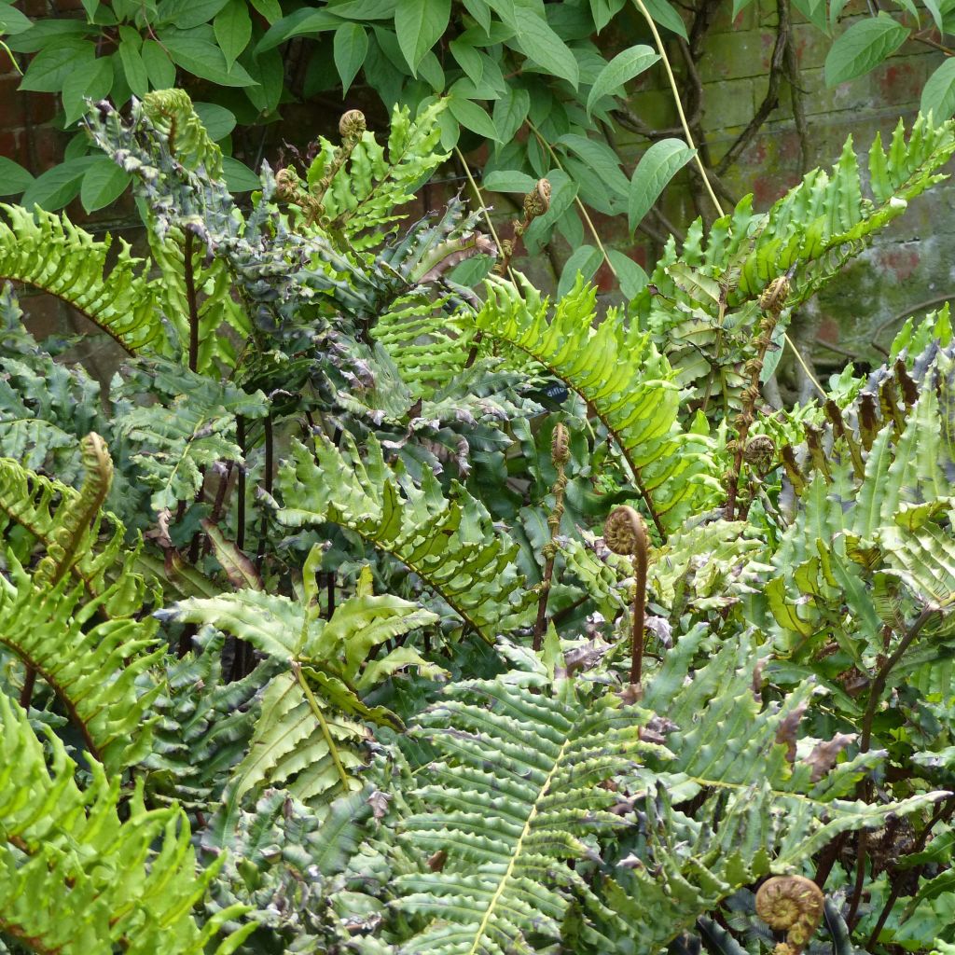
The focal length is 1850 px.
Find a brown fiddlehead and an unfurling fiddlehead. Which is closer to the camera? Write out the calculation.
Brown fiddlehead: at (636, 548), depth ≈ 203.8 cm
Unfurling fiddlehead: at (752, 390), depth ≈ 249.2 cm
Comparison: 203.8 < 249.2
Closer: brown fiddlehead
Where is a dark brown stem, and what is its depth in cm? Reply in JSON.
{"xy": [554, 530], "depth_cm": 241.7}
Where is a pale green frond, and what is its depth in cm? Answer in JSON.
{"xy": [409, 526], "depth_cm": 235.3}
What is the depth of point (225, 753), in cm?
223.4
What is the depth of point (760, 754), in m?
2.017
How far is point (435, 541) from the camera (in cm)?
235.0
